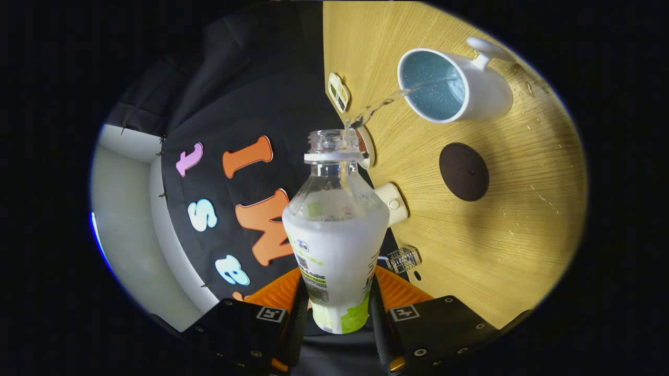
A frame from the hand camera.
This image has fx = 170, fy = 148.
Q1. please estimate depth for the spot at pixel (330, 102)
A1. Maybe 763 millimeters.

Q2. please estimate depth for the spot at pixel (457, 209)
A2. Maybe 229 millimeters.

Q3. please estimate depth for the spot at pixel (433, 214)
A3. Maybe 307 millimeters.

Q4. please estimate depth for the spot at pixel (325, 274)
A4. Maybe 85 millimeters.

Q5. please estimate depth for the spot at pixel (343, 193)
A5. Maybe 82 millimeters.

Q6. please estimate depth for the spot at pixel (232, 269)
A6. Maybe 714 millimeters.

Q7. Between the spot at pixel (343, 193) and the spot at pixel (232, 269), how far is it?
A7. About 975 millimeters apart.

